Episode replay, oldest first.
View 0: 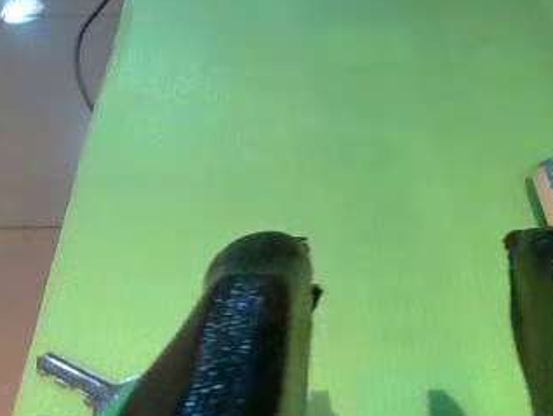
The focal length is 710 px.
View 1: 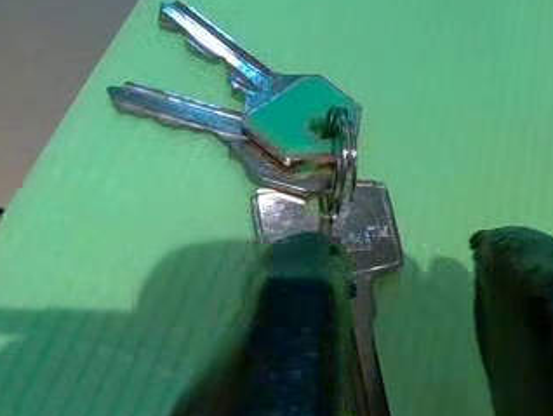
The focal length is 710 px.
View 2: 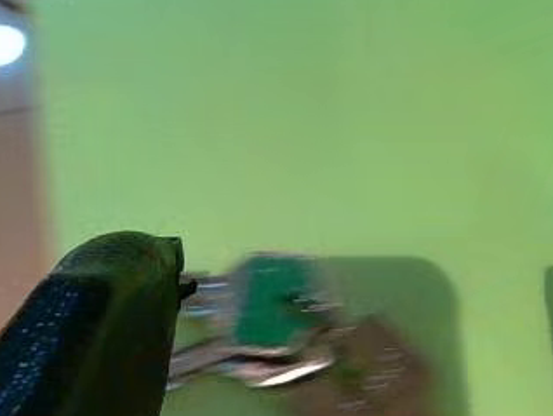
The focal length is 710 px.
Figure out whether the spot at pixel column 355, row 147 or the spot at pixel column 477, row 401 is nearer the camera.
spot at pixel column 477, row 401
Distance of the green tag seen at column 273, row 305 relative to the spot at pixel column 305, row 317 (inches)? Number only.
0.2
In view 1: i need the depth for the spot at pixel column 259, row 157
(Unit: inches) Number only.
5.1
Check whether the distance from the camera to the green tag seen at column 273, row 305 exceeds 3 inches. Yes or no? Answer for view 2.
Yes.
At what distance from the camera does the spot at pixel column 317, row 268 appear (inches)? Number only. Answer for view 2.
5.1
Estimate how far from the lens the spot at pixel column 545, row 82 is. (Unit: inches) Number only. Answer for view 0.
12.2
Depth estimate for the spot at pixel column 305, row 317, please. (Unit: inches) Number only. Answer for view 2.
4.9
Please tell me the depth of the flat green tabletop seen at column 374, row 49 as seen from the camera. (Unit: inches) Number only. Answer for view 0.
13.1
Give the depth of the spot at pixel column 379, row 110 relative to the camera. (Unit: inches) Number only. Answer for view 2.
5.8
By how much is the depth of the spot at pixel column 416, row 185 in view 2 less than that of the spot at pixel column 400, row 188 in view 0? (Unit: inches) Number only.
5.1
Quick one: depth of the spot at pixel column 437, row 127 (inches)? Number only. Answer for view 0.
11.4
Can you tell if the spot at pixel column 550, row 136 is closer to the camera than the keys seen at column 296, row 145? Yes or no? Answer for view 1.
No.
